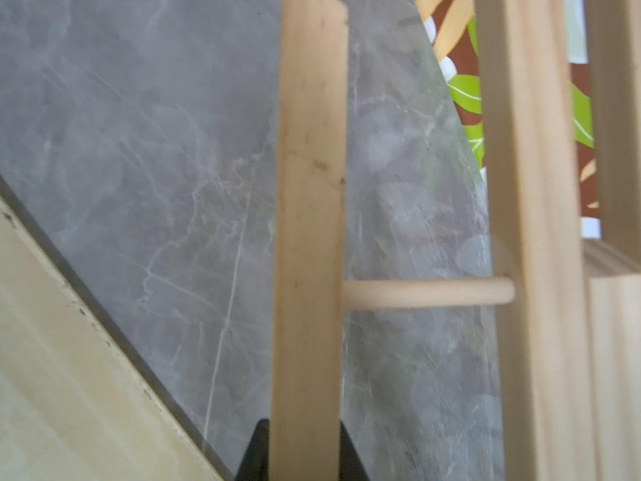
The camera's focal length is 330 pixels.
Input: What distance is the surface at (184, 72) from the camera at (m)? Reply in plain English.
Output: From the lens, the surface at (184, 72) is about 0.186 meters away.
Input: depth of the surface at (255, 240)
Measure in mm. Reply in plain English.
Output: The surface at (255, 240) sits 198 millimeters from the camera.
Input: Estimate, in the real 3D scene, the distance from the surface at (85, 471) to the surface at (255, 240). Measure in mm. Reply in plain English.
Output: The Euclidean distance from the surface at (85, 471) to the surface at (255, 240) measures 128 millimeters.
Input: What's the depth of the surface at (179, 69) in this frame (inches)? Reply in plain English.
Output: Relative to the camera, the surface at (179, 69) sits at a depth of 7.3 inches.
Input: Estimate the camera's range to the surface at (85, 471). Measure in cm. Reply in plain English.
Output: The surface at (85, 471) sits 12.6 centimeters from the camera.
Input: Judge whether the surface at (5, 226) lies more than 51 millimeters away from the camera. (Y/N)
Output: Y
